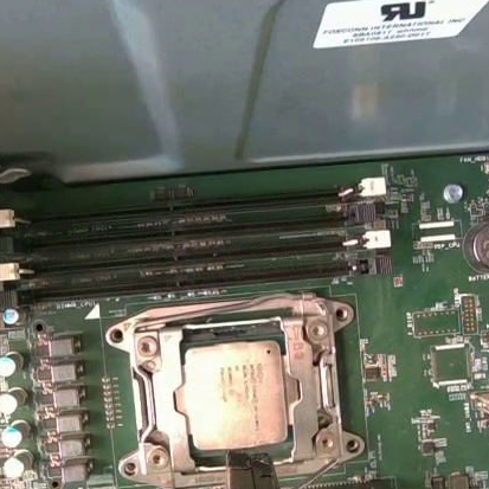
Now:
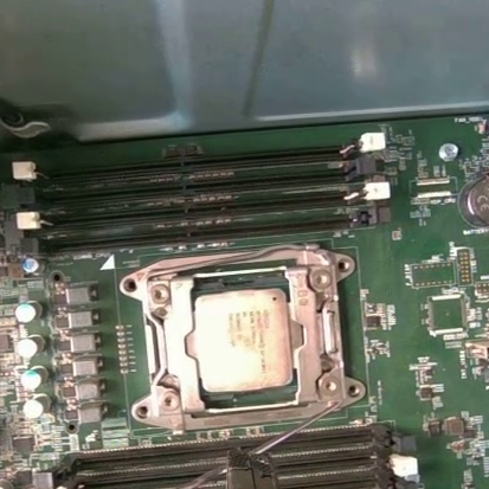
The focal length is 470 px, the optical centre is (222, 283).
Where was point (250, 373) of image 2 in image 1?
[243, 430]
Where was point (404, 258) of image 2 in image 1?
[406, 306]
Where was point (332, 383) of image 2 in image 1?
[329, 439]
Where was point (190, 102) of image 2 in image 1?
[177, 145]
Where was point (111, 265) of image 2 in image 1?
[97, 315]
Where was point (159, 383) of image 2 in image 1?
[147, 439]
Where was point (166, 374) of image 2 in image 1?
[154, 430]
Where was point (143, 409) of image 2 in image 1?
[131, 465]
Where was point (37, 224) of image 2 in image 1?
[16, 275]
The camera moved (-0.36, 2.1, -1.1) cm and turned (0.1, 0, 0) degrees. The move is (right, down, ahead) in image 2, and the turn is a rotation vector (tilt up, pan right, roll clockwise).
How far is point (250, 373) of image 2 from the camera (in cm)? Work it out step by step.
Same point in image 1: (243, 430)
Lens distortion: small
With the camera's turn undone = (243, 430) rotated by (-0.1, 0, 0) degrees = (243, 431)
Disparity in y = 431 − 373 = 58 px
Pixels from centre = 431 − 283 = 148 px
Depth = (focal length × move down − pixels from centre × move ahead) ÷ disparity = (470 × 2.1 − 148 × (-1.1)) ÷ 58 = (987 − (-162.8)) ÷ 58 = 1149.8 ÷ 58 = 19.8 cm
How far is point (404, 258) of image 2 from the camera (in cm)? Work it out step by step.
Same point in image 1: (406, 306)
Lens distortion: small
With the camera's turn undone = (406, 306) rotated by (-0.1, 0, 0) degrees = (406, 307)
Disparity in y = 307 − 258 = 49 px
Pixels from centre = 307 − 283 = 24 px
Depth = (focal length × move down − pixels from centre × move ahead) ÷ disparity = (470 × 2.1 − 24 × (-1.1)) ÷ 49 = (987 − (-26.4)) ÷ 49 = 1013.4 ÷ 49 = 20.7 cm
